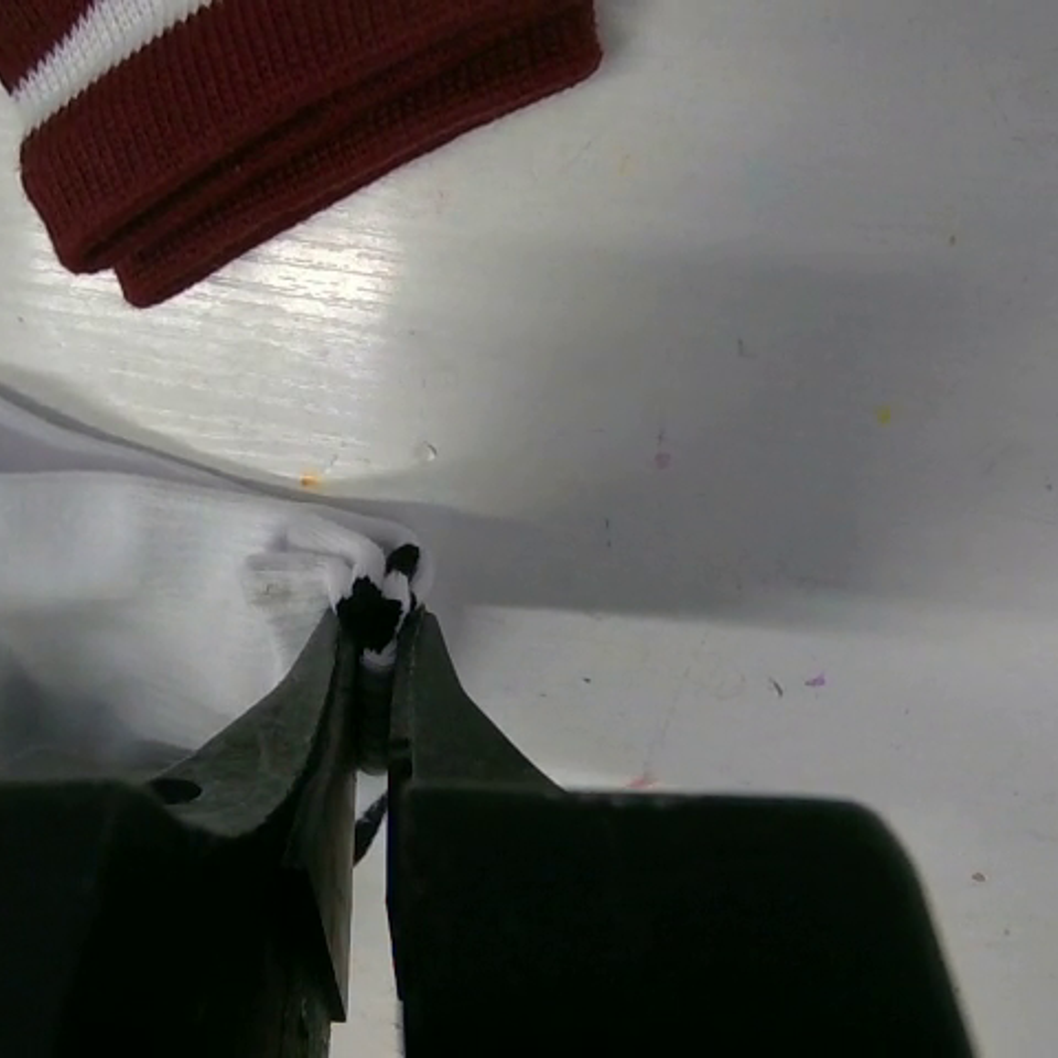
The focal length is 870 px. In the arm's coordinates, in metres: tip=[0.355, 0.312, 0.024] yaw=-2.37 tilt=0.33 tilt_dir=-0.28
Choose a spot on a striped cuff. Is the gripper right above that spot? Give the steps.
Striped cuff: at (192, 126)
Where the gripper would land: (395, 593)
Gap right in the image ~ -0.017 m
Gap up in the image ~ 0.082 m
Image right, in the arm's axes = (cos(yaw), sin(yaw)) = (cos(-2.37), sin(-2.37)) = (-0.717, -0.697)
Image up, in the arm's axes = (-sin(yaw), cos(yaw)) = (0.697, -0.717)
Move = gap right * image right + gap up * image up = -0.017 * (-0.717, -0.697) + 0.082 * (0.697, -0.717) = (0.069, -0.047) m
Goal = tip + move = (0.355, 0.312) + (0.069, -0.047) = (0.424, 0.265) m
Distance to move = sqrt(0.069**2 + (-0.047)**2) = 0.083 m
Lined up (within 0.02 m)? 0.083 >= 0.02, so no
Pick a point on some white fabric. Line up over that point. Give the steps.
White fabric: at (76, 600)
Where the gripper would land: (395, 593)
Gap right in the image ~ -0.059 m
Gap up in the image ~ -0.002 m
Image right, in the arm's axes = (cos(yaw), sin(yaw)) = (cos(-2.37), sin(-2.37)) = (-0.717, -0.697)
Image up, in the arm's axes = (-sin(yaw), cos(yaw)) = (0.697, -0.717)
Move = gap right * image right + gap up * image up = -0.059 * (-0.717, -0.697) + (-0.002) * (0.697, -0.717) = (0.041, 0.043) m
Goal = tip + move = (0.355, 0.312) + (0.041, 0.043) = (0.396, 0.355) m
Distance to move = sqrt(0.041**2 + 0.043**2) = 0.059 m
Lined up before moving (within 0.02 m)? 0.059 >= 0.02, so no
